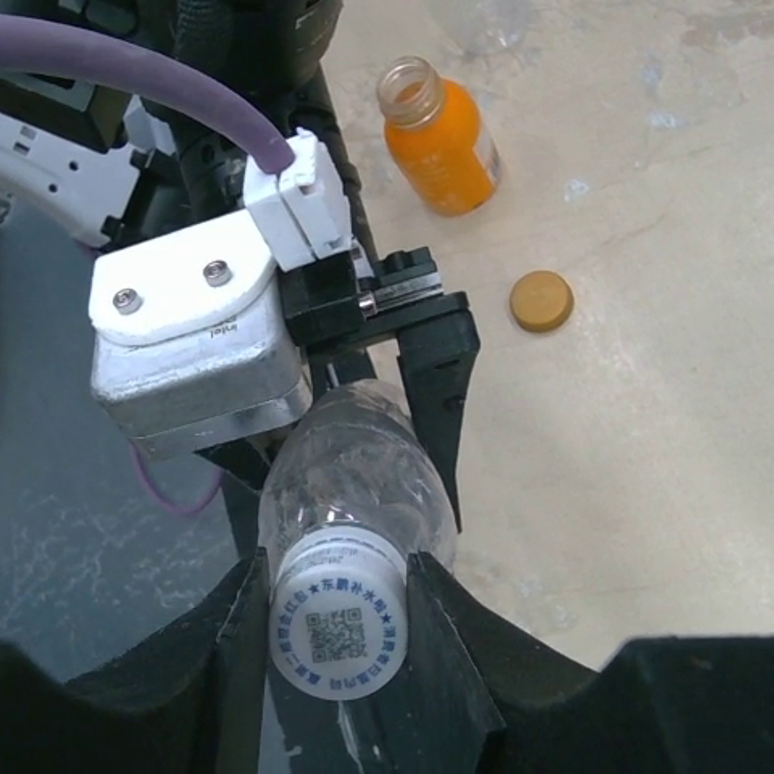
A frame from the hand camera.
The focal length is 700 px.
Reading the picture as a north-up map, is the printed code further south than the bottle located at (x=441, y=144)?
yes

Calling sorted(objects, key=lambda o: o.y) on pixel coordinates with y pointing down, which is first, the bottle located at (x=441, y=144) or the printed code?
the bottle

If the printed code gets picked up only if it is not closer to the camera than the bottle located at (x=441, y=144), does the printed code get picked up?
no

